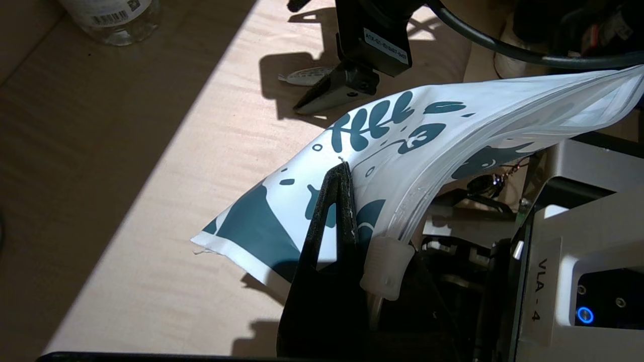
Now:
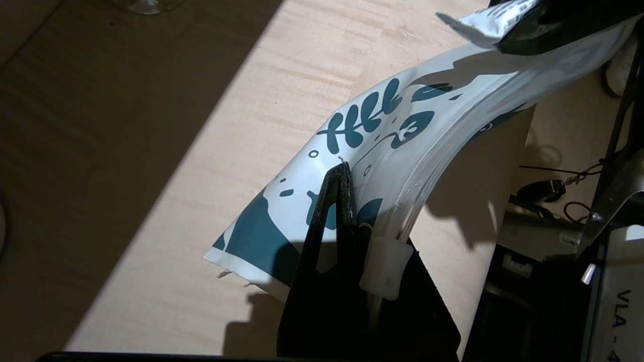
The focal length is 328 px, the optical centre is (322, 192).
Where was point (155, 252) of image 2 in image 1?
[134, 244]
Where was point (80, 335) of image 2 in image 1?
[70, 316]
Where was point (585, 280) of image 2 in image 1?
[516, 256]
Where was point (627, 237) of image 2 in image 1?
[545, 215]
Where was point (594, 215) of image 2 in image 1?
[523, 200]
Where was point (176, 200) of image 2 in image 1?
[151, 200]
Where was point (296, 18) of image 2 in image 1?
[250, 44]
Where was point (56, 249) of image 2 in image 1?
[47, 247]
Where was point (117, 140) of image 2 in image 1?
[98, 153]
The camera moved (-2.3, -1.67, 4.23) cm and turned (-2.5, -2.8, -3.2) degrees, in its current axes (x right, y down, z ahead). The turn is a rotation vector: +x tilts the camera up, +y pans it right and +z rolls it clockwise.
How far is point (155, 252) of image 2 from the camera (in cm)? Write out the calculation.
In image 1: (134, 244)
Lens distortion: small
With the camera's turn undone = (134, 244) rotated by (2.5, 2.8, 3.2) degrees = (154, 218)
Disparity in y = 218 − 252 = -34 px
Pixels from centre = 218 − 192 = 26 px
Depth = (focal length × move down − pixels from centre × move ahead) ÷ disparity = (328 × (-1.67) − 26 × 4.23) ÷ (-34) = (-547.76 − 109.98) ÷ (-34) = -657.74 ÷ (-34) = 19.3 cm
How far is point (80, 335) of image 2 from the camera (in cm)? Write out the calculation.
In image 1: (70, 316)
Lens distortion: small
With the camera's turn undone = (70, 316) rotated by (2.5, 2.8, 3.2) degrees = (92, 283)
Disparity in y = 283 − 335 = -52 px
Pixels from centre = 283 − 192 = 91 px
Depth = (focal length × move down − pixels from centre × move ahead) ÷ disparity = (328 × (-1.67) − 91 × 4.23) ÷ (-52) = (-547.76 − 384.93) ÷ (-52) = -932.69 ÷ (-52) = 17.9 cm
